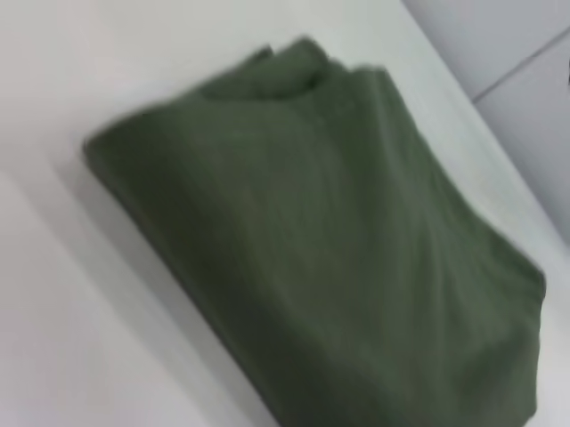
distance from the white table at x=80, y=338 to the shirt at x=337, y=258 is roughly 10.9 centimeters
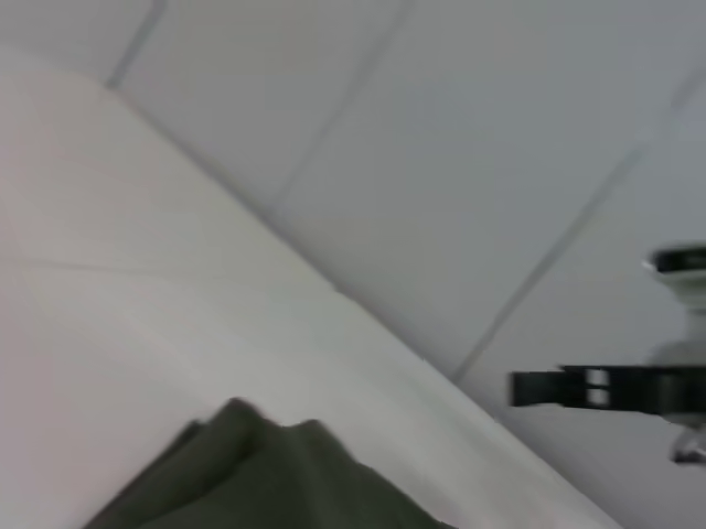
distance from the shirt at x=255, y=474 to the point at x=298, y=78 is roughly 81.9 centimeters
